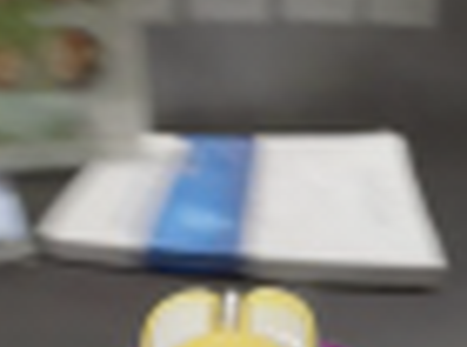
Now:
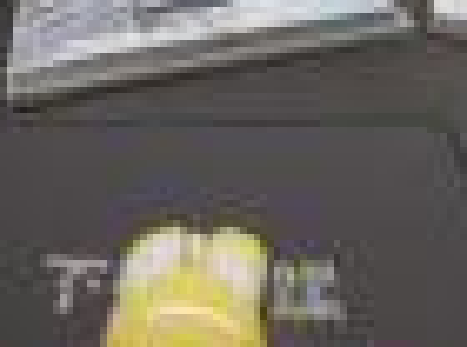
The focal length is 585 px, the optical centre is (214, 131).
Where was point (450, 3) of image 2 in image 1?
[66, 225]
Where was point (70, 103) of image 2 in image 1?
out of view
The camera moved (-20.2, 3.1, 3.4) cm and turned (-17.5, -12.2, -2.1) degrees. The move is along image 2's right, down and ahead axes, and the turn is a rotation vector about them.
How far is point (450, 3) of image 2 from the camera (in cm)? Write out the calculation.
Match in image 1: (66, 225)
Lens distortion: too large to triangulate
Estimated depth ≈ 43.1 cm
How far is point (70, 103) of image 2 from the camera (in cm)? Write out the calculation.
Match in image 1: out of view, so can't triangulate
Estimated depth ≈ 38.4 cm
